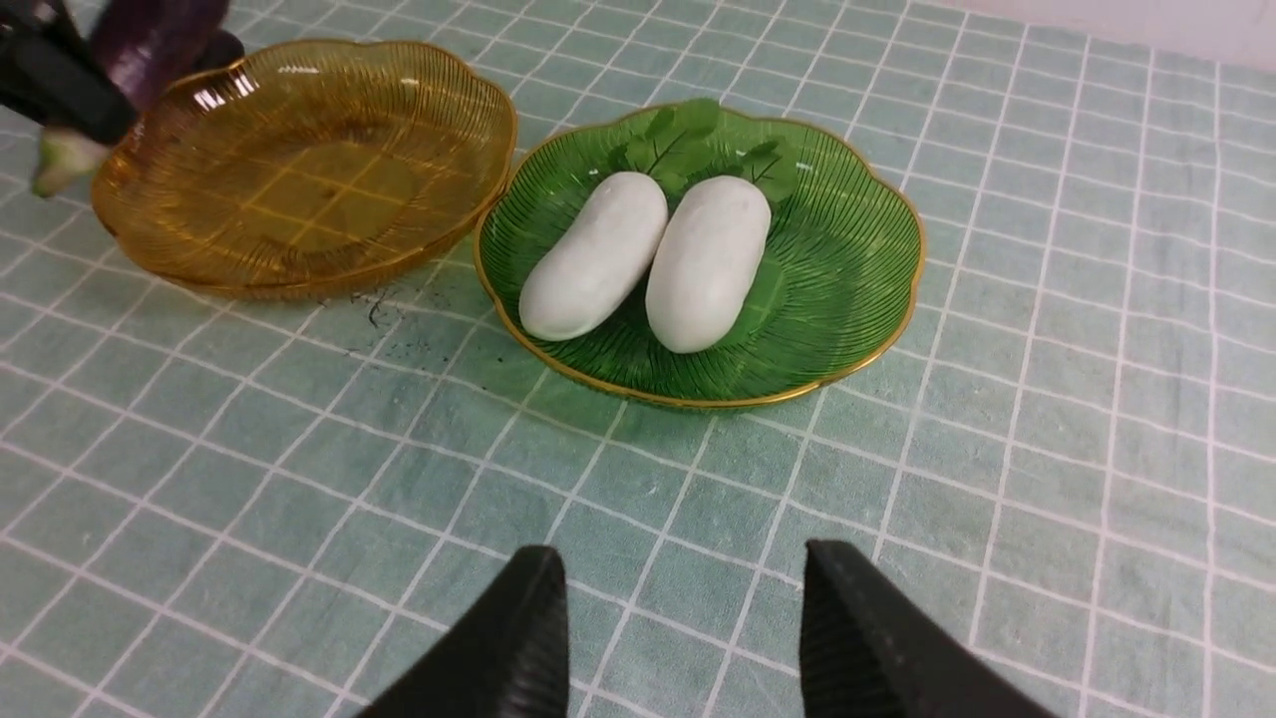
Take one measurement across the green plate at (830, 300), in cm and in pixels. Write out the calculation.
Real span ≈ 24.8 cm
Opposite edges: (494, 206), (913, 307)
Span in the image = √((913 − 494)² + (307 − 206)²) = 431 px
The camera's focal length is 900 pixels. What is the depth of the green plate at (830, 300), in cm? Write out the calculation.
Distance from the camera = focal length × real span ÷ span in the image = 900 × 24.8 ÷ 431 = 51.8 cm
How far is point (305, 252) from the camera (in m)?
0.560
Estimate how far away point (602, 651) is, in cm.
39.0
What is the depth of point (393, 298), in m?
0.531
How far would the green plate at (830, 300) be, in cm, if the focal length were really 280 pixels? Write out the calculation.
Distance from the camera = focal length × real span ÷ span in the image = 280 × 24.8 ÷ 431 = 16.1 cm
